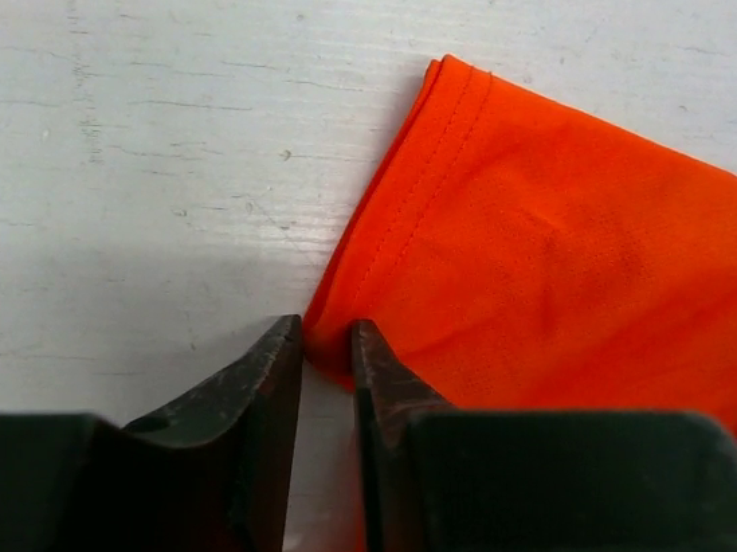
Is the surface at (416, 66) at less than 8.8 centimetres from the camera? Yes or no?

no

